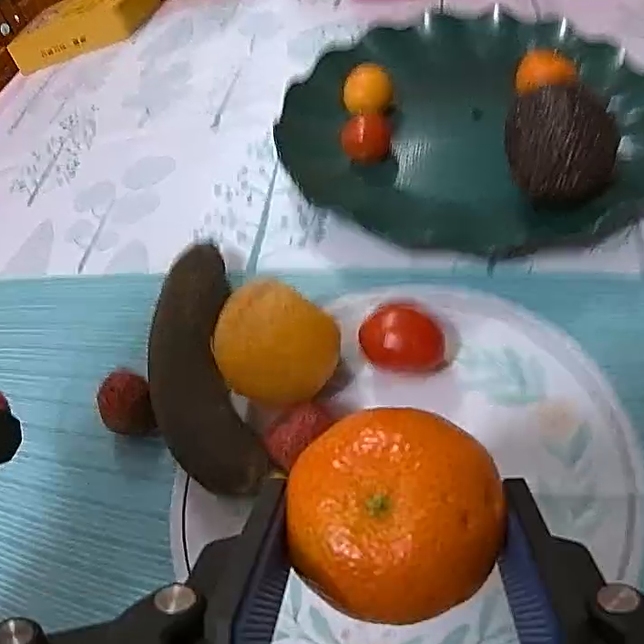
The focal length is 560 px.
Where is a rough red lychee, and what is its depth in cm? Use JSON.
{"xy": [125, 402], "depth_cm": 23.5}
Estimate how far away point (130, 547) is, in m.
0.22
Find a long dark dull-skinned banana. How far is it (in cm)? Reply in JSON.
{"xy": [197, 384], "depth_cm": 22.9}
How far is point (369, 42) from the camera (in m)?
0.36
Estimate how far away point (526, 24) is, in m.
0.35
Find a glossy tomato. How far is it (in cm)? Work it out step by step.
Position in the image: (401, 338)
Edge pixels: (356, 338), (447, 338)
Size in pixels = 447 - 356 = 91 px
Actual size: about 3.9 cm
Depth = focal length * actual size / size in pixels = 560 * 3.9 / 91 = 24.0 cm
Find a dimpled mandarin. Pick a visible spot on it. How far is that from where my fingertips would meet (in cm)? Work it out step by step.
Where the fingertips would meet: pixel (398, 500), depth: about 12.9 cm
Dimpled mandarin: pixel (393, 516), depth: about 9.8 cm
Ahead = object depth - fingertip depth = 9.8 - 12.9 = -3.1 cm
Right of the fingertips: about -0.1 cm
Down from the fingertips: about -0.6 cm
Straight-line distance = sqrt(ahead^2 + right^2 + down^2) = sqrt((-3.1)^2 + (-0.1)^2 + (-0.6)^2) = 3.2 cm
